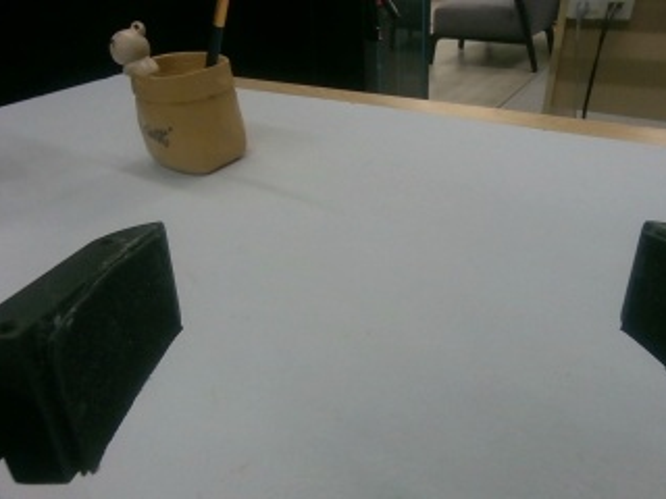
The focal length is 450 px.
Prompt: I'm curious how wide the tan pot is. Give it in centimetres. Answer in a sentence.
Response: I'd put it at 7.4 centimetres.

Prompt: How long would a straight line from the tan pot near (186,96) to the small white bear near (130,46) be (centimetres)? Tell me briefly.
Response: Close to 5.5 centimetres.

